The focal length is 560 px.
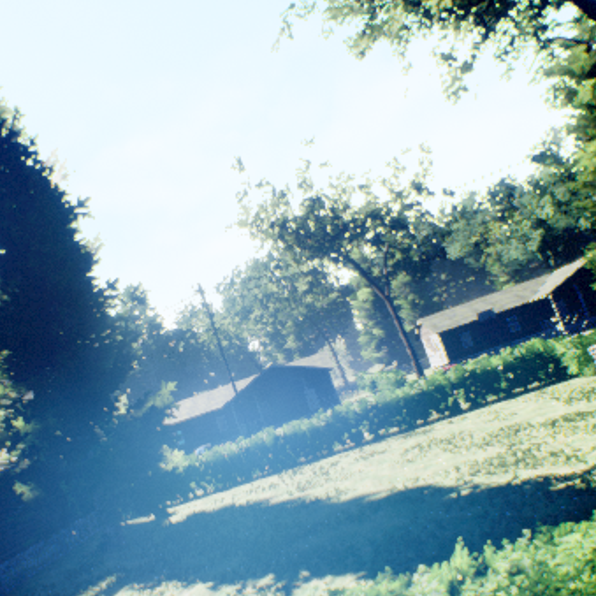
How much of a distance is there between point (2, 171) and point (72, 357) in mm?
8375

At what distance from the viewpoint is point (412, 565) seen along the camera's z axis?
10.3 meters

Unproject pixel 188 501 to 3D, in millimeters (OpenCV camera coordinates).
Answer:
(-5727, 10703, 27945)

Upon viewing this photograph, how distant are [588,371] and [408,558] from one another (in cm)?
1960

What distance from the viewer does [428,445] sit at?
2204cm

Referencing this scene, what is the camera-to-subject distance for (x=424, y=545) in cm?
1118

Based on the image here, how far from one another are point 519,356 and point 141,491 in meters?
19.6

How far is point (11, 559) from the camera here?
19.7 m

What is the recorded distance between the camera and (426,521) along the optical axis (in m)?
12.8

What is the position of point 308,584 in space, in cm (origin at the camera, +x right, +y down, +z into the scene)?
(20, 580, 1088)

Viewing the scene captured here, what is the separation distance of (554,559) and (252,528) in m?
14.0

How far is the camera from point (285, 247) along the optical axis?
50524 millimetres

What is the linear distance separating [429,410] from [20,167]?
2271 cm

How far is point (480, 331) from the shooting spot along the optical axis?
62860 millimetres

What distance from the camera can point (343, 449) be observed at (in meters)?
29.1

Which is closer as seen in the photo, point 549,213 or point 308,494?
point 308,494

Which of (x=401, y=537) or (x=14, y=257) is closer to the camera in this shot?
(x=401, y=537)

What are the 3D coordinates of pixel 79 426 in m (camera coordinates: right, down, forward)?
(-9.27, 5.47, 22.50)

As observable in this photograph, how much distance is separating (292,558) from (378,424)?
1707 centimetres

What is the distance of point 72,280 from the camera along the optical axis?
74.0 feet

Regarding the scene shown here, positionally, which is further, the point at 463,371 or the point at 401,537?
the point at 463,371

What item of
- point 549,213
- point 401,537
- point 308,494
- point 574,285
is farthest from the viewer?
point 549,213

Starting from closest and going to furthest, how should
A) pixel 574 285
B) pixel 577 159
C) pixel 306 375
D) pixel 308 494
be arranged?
pixel 308 494, pixel 577 159, pixel 306 375, pixel 574 285
